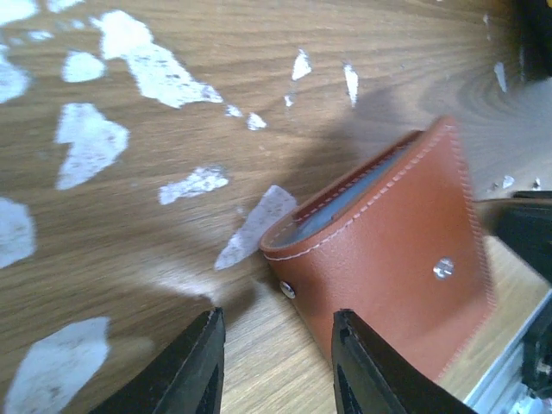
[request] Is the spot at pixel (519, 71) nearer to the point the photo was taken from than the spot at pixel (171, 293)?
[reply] No.
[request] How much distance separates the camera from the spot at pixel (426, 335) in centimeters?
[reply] 13.0 cm.
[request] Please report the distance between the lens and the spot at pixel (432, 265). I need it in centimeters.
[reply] 12.1 cm.
